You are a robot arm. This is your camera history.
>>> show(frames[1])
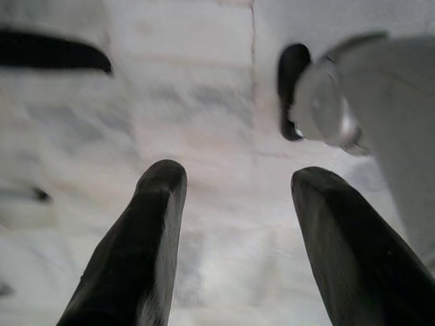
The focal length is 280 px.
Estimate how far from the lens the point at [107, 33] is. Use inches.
22.9 inches.
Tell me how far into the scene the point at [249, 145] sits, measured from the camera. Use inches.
24.6 inches.
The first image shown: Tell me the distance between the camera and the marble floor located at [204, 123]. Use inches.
24.4 inches.
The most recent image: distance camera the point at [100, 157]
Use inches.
26.8 inches.
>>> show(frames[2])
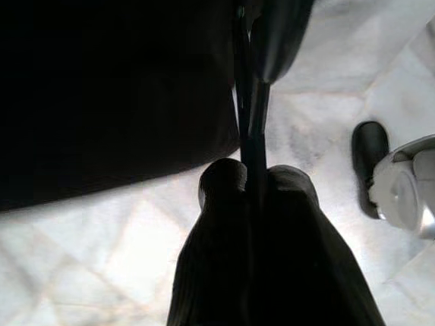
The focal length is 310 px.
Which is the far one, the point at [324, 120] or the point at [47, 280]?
The point at [47, 280].
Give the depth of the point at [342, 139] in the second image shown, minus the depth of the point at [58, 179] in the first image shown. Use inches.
-6.0 inches.
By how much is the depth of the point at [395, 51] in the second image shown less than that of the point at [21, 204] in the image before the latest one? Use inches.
9.4 inches.
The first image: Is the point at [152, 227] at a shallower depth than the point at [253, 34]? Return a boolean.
True
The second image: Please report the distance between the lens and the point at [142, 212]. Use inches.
28.4 inches.
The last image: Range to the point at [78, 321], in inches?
32.1 inches.
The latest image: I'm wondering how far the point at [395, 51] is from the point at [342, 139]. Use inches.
7.4 inches.
